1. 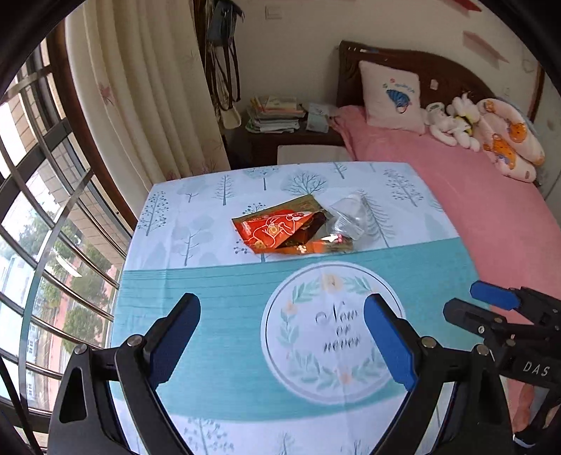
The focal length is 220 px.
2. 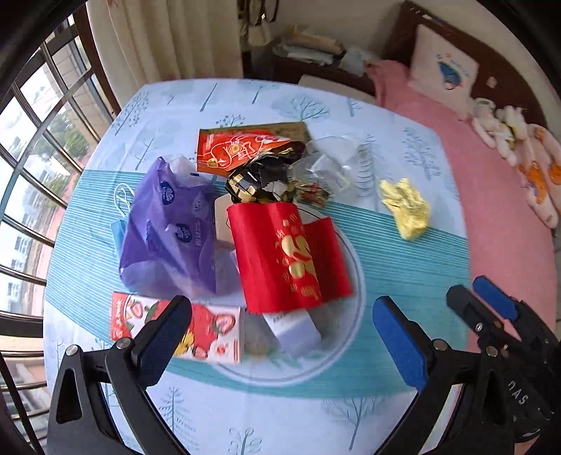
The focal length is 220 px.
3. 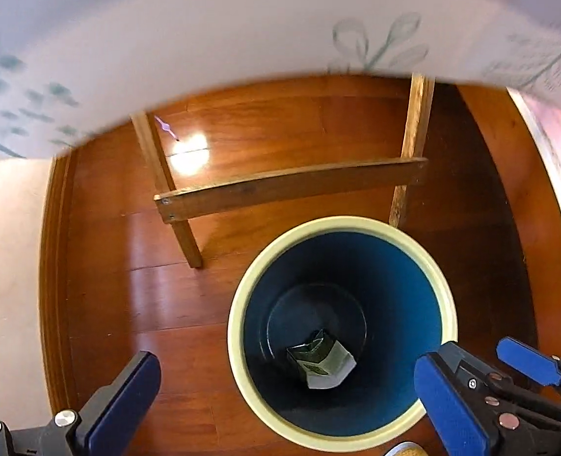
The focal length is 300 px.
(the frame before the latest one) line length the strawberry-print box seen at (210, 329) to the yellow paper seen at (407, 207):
24.0 centimetres
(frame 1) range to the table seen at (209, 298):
28.6 centimetres
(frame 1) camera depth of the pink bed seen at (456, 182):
66.5 centimetres
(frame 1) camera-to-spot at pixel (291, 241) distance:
31.5 centimetres
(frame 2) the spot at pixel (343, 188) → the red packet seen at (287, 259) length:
12.8 centimetres
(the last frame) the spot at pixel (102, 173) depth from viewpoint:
59.8 centimetres
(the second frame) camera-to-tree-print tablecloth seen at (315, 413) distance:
17.4 centimetres
